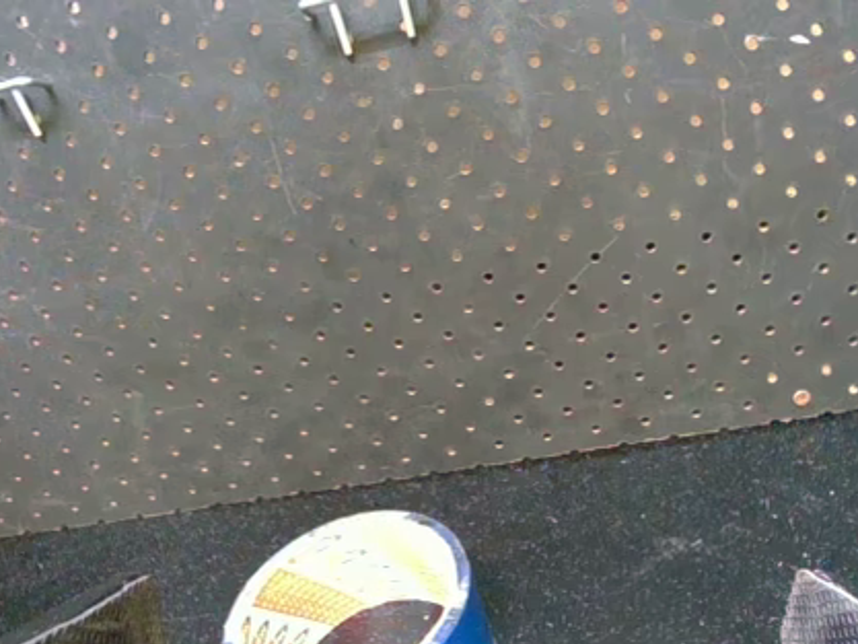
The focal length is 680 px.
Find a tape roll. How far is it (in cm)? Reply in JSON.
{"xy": [356, 636], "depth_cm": 29.0}
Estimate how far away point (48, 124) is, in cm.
31.8
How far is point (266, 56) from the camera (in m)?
0.294
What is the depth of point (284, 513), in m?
0.374
